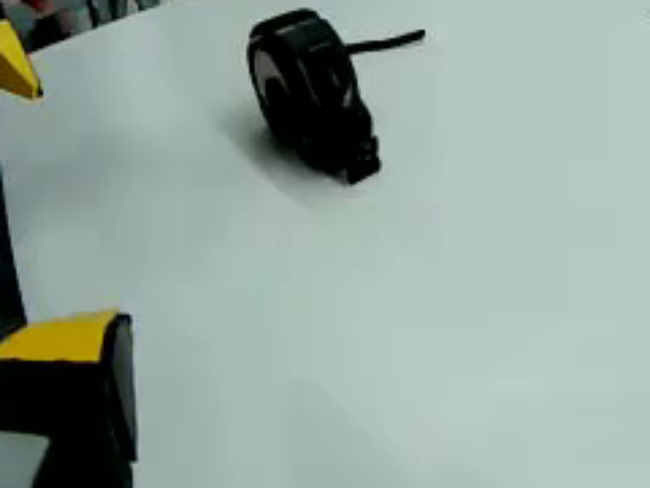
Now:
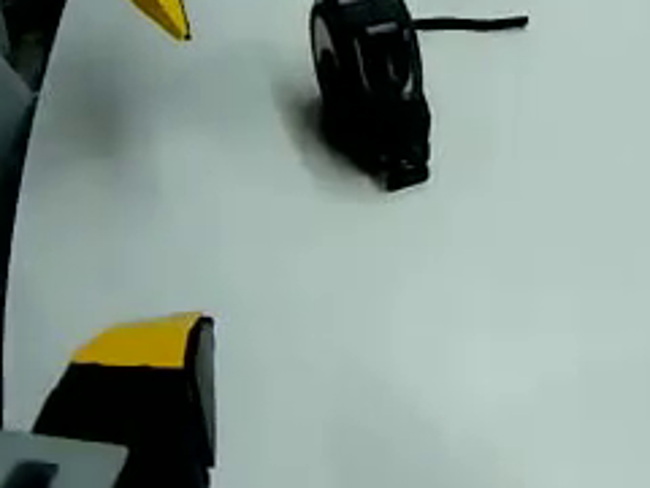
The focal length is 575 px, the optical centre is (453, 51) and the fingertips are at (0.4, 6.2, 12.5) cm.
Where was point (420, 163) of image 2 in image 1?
[372, 155]
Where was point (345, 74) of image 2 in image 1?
[293, 93]
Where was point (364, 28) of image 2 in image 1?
[306, 49]
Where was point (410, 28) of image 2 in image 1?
[340, 46]
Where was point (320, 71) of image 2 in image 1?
[264, 100]
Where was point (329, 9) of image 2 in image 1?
[268, 41]
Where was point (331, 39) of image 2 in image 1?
[276, 66]
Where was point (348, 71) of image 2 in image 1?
[296, 90]
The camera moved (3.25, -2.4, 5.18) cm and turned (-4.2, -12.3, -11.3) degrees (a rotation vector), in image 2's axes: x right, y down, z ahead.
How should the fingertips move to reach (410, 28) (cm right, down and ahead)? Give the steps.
Match in image 1: (340, 46)
Lens distortion: small
With the camera's turn undone = (340, 46) rotated by (4.2, 12.3, 11.3) degrees = (471, -5)
Parallax in x = 471 - 410 = 61 px
Pixels from centre = 471 - 453 = 18 px
Depth = (focal length × move right - pixels from centre × move ahead) / parallax = (575 × 3.25 - 18 × 5.18) / 61 = (1868.75 - 93.24) / 61 = 1775.51 / 61 = 29.1 cm
Right of the camera = (x - centre x) × depth / focal length = (410 - 453) × 29.1 / 575 = -2.2 cm
Down from the camera = (y - centre y) × depth / focal length = (28 - 51) × 29.1 / 575 = -1.2 cm
Offset = (right, down, depth) - fingertips = (-2.2, -1.2, 29.1) - (0.4, 6.2, 12.5) = (-2.6, -7.4, 16.6) cm
Between the fingers? no
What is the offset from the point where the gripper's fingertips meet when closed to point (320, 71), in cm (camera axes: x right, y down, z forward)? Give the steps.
Match in image 1: (264, 100)
Lens distortion: too large to triangulate
Depth by eye ≈ 33.0 cm
Right of the camera ≈ -7.8 cm
Down from the camera ≈ 1.2 cm
Offset = (right, down, depth) - fingertips = (-7.8, 1.2, 33.0) - (0.4, 6.2, 12.5) = (-8.2, -5.0, 20.5) cm
Between the fingers? no
